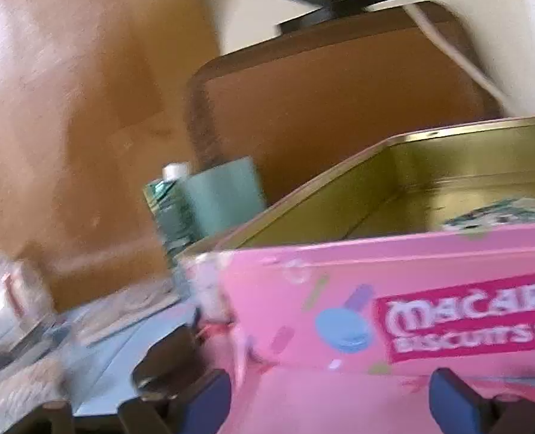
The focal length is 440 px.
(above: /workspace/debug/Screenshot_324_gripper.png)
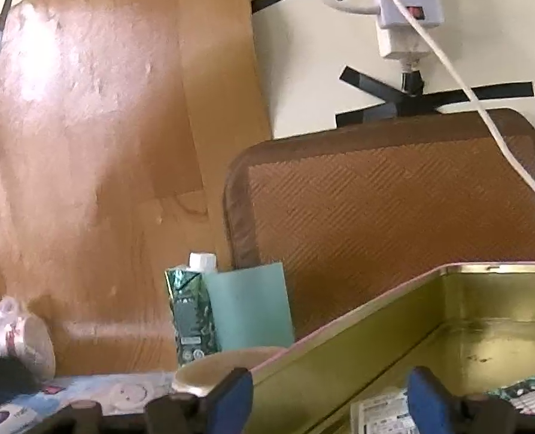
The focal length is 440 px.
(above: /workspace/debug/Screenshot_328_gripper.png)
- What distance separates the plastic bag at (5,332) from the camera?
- 460 mm
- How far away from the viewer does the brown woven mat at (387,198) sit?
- 445 mm
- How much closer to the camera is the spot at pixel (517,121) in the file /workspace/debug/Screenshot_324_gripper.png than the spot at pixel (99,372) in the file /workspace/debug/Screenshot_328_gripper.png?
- 158 mm
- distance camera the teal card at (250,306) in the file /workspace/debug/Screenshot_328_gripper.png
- 418 mm
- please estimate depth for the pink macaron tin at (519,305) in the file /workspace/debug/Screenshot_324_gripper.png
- 146 mm
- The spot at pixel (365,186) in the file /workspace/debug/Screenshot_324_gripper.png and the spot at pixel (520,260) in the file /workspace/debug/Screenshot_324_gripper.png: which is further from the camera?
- the spot at pixel (365,186) in the file /workspace/debug/Screenshot_324_gripper.png
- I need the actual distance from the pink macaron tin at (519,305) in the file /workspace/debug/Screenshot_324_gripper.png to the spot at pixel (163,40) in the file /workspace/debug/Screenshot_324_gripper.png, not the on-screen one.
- 499 mm
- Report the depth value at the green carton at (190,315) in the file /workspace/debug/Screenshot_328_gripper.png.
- 442 mm
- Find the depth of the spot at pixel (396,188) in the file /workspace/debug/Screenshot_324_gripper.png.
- 457 mm
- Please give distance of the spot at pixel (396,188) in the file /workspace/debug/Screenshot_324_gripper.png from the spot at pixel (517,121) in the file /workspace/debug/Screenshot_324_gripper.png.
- 145 mm
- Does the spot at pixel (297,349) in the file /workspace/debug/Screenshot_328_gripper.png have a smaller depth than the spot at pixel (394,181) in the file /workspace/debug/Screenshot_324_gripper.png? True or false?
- true
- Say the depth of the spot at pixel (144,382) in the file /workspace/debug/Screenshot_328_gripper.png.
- 407 mm
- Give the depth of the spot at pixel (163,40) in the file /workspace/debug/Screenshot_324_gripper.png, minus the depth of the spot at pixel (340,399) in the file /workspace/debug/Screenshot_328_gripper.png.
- 246 mm
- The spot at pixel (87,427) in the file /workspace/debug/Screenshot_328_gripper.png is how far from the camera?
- 76 mm
